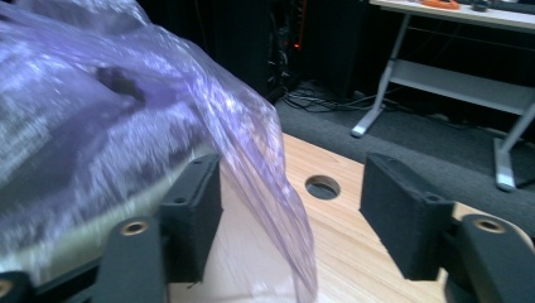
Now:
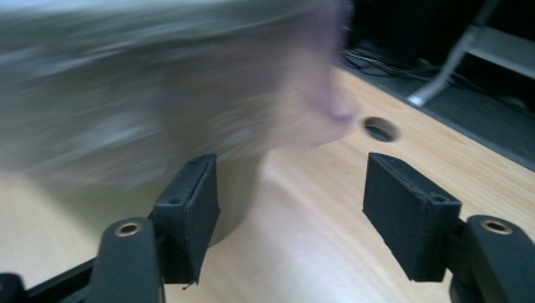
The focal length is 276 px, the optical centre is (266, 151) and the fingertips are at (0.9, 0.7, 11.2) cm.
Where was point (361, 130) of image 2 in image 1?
[307, 191]
